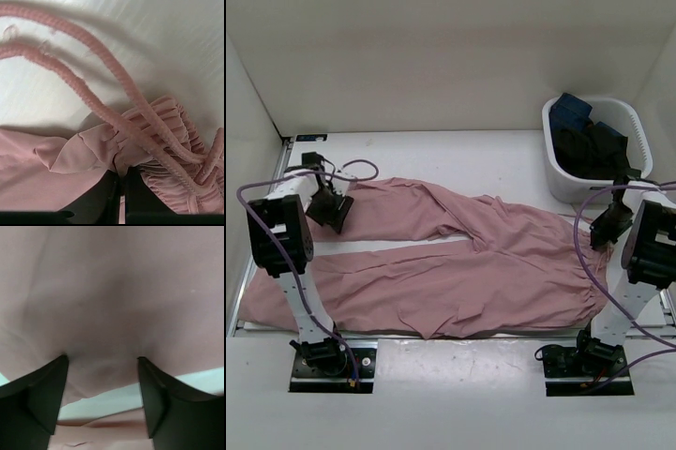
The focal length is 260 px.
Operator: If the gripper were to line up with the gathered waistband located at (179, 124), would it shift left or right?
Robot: right
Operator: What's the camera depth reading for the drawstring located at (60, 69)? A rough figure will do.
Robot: approximately 11 cm
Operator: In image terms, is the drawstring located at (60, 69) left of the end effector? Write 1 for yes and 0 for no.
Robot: 1
